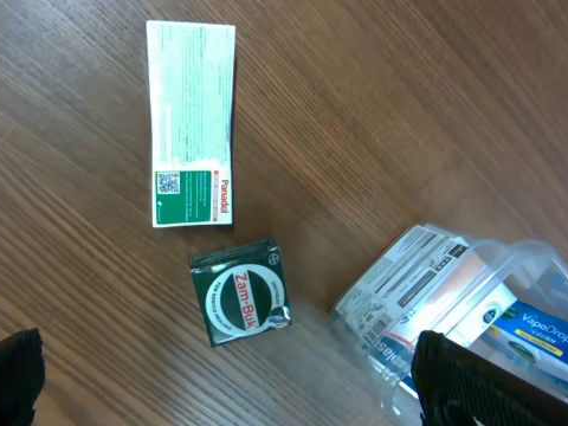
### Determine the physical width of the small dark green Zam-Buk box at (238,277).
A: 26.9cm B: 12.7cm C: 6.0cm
C: 6.0cm

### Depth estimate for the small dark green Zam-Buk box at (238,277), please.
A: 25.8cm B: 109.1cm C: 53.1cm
A: 25.8cm

